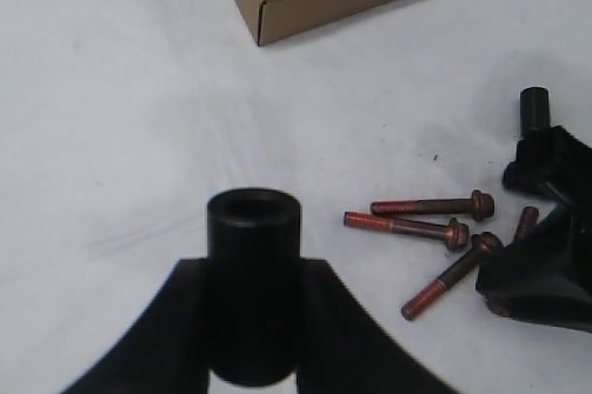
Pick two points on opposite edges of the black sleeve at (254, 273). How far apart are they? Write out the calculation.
Actual size ≈ 3.7 cm
Opposite edges: (246, 386), (260, 189)
Apparent size = √((260 - 246)² + (386 - 189)²) = 197 px
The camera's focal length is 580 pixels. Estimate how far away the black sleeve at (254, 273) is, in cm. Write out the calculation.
Distance = focal length × actual size / apparent size = 580 × 3.7 / 197 = 10.9 cm
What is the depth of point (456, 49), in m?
0.411
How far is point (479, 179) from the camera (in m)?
0.370
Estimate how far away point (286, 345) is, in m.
0.109
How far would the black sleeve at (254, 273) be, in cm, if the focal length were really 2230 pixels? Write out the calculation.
Distance = focal length × actual size / apparent size = 2230 × 3.7 / 197 = 41.9 cm
